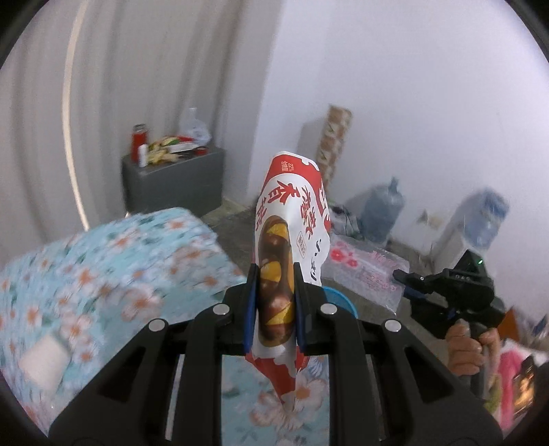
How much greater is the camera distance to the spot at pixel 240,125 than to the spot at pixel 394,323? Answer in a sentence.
Taking the spot at pixel 394,323 as the reference, the spot at pixel 240,125 is farther away by 1196 mm.
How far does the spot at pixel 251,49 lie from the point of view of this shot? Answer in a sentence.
Looking through the camera, the spot at pixel 251,49 is about 984 mm away.
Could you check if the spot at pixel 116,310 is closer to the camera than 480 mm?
yes
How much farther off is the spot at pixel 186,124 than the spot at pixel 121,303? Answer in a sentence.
From the camera, the spot at pixel 186,124 is more distant than the spot at pixel 121,303 by 868 mm.
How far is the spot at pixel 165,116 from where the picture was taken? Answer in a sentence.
Measured from the camera, the spot at pixel 165,116 is 1071 mm away.
